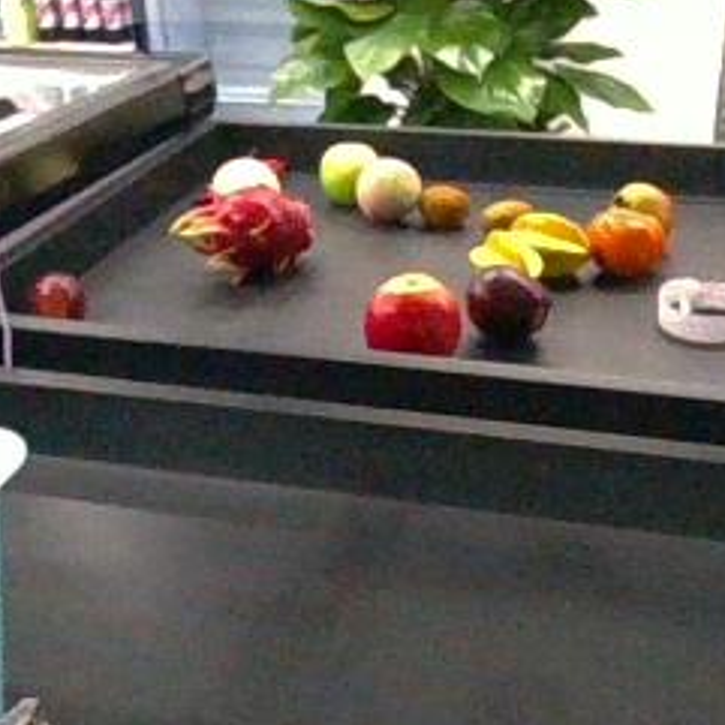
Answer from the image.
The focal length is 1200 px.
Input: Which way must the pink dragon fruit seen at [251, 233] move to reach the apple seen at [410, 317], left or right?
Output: right
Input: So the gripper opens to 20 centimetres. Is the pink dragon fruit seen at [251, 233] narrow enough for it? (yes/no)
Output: yes
